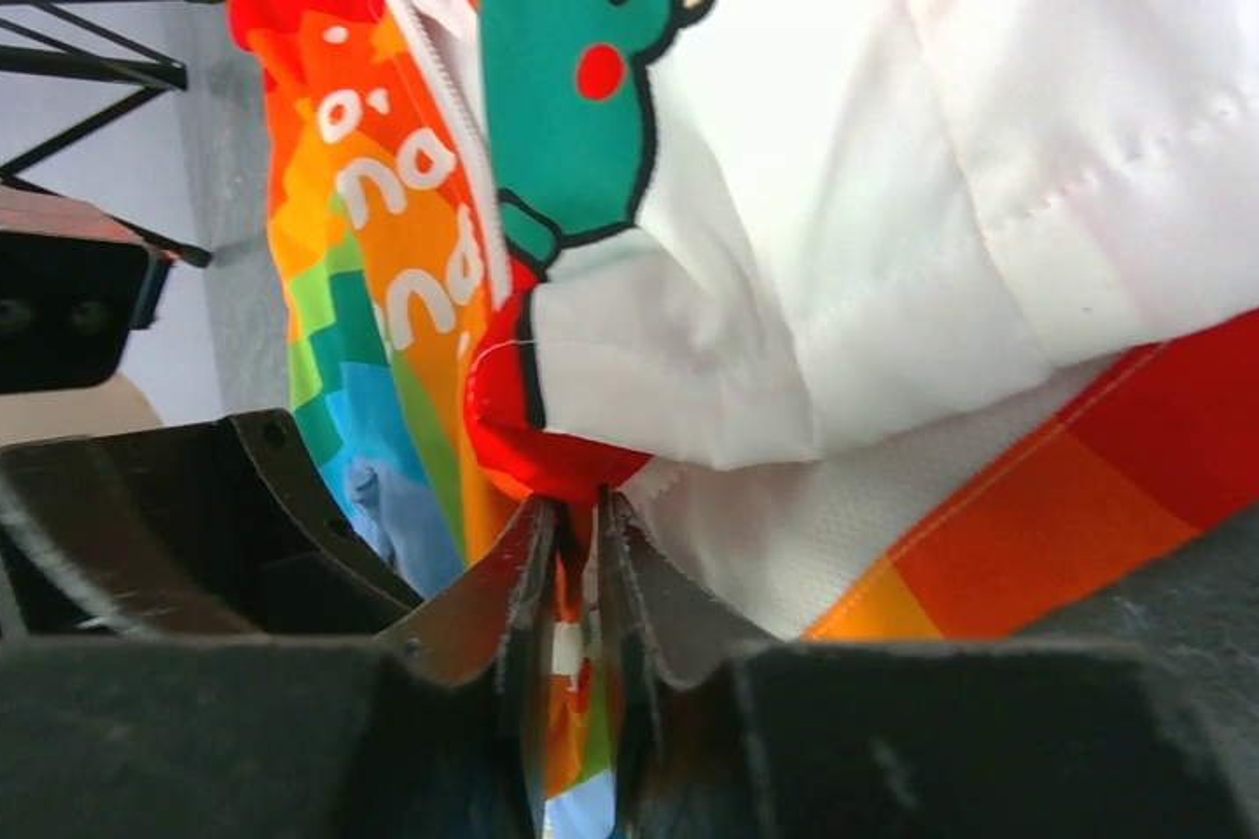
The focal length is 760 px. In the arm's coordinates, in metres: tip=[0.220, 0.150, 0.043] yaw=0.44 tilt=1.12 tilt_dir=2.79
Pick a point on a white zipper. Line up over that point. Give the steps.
White zipper: pixel (467, 138)
Going straight down, the gripper lands at: (689, 483)
Offset right in the image ≈ -0.055 m
Offset up in the image ≈ 0.078 m
Image right, in the arm's axes = (cos(yaw), sin(yaw)) = (cos(0.44), sin(0.44)) = (0.905, 0.426)
Image up, in the arm's axes = (-sin(yaw), cos(yaw)) = (-0.426, 0.905)
Move = offset right × image right + offset up × image up = -0.055 × (0.905, 0.426) + 0.078 × (-0.426, 0.905) = (-0.083, 0.047) m
New position = tip + move = (0.220, 0.150) + (-0.083, 0.047) = (0.137, 0.197) m
Distance to move = √((-0.083)² + 0.047²) = 0.095 m
Lined up before moving (within 0.02 m)? 0.095 ≥ 0.02, so no
